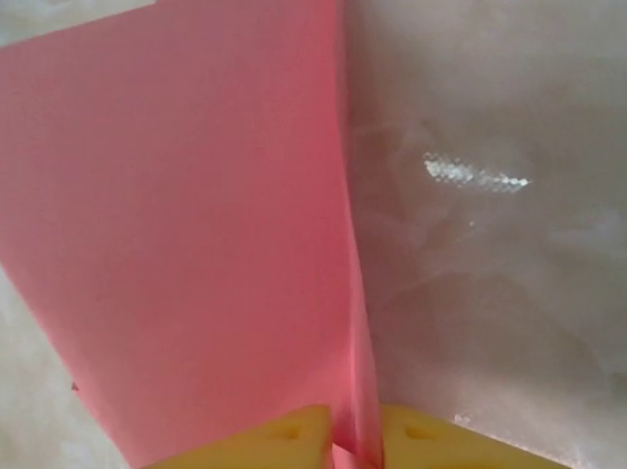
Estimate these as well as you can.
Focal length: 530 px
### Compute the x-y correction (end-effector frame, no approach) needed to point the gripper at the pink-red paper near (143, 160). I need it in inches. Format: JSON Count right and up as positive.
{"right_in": -2.2, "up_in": 1.1}

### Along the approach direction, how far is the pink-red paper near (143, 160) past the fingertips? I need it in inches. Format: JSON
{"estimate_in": 2.5}

